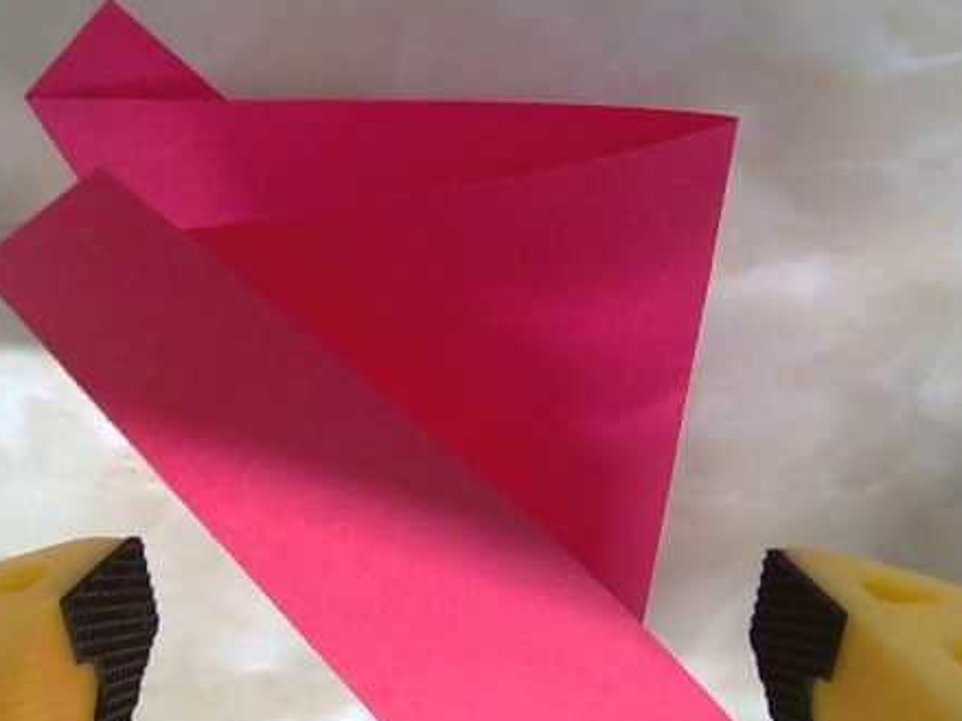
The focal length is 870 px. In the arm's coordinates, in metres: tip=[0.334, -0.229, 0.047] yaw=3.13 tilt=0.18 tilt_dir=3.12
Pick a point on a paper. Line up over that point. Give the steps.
Paper: at (386, 329)
Where the gripper would land: (412, 409)
Offset right in the picture ≈ -0.005 m
Offset up in the picture ≈ 0.020 m
Picture right, in the arm's axes = (cos(yaw), sin(yaw)) = (cos(3.13), sin(3.13)) = (-1.000, 0.012)
Picture up, in the arm's axes = (-sin(yaw), cos(yaw)) = (-0.012, -1.000)
Move = offset right × picture right + offset up × picture up = -0.005 × (-1.000, 0.012) + 0.020 × (-0.012, -1.000) = (0.005, -0.020) m
Target = tip + move = (0.334, -0.229) + (0.005, -0.020) = (0.339, -0.249) m
Distance to move = √(0.005² + (-0.020)²) = 0.021 m
Lined up before the move (within 0.02 m)? 0.021 ≥ 0.02, so no
